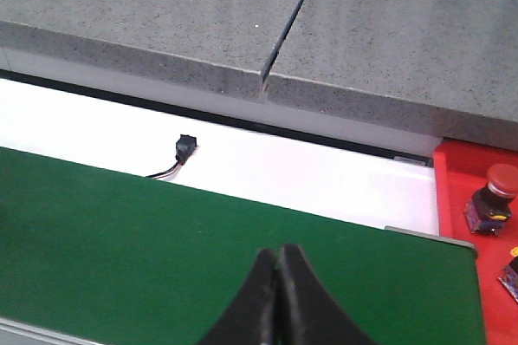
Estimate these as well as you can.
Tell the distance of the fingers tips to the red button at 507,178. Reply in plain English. Roughly 37.2 centimeters.
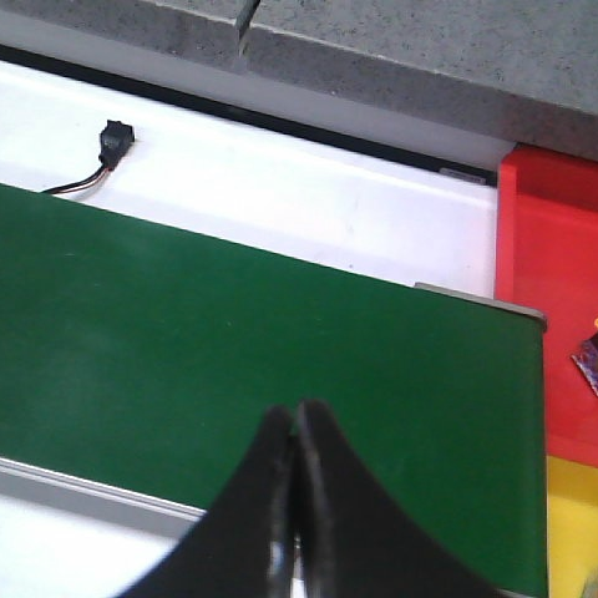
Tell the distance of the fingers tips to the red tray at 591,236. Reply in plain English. Roughly 44.4 centimeters.
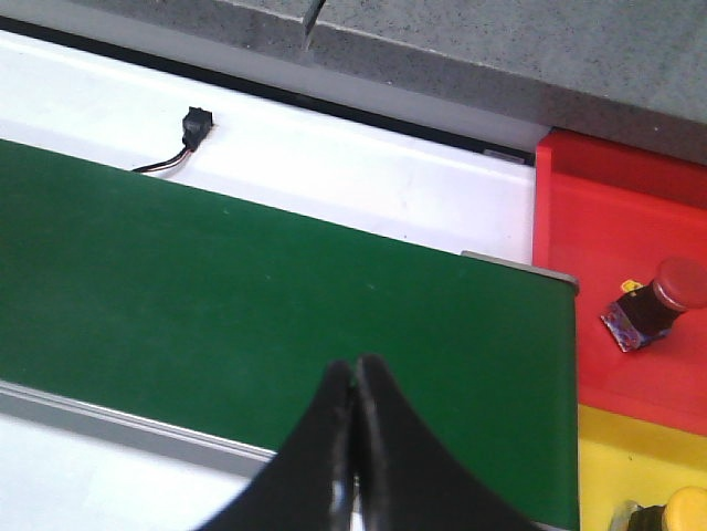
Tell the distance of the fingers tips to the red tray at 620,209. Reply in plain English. Roughly 44.6 centimeters.
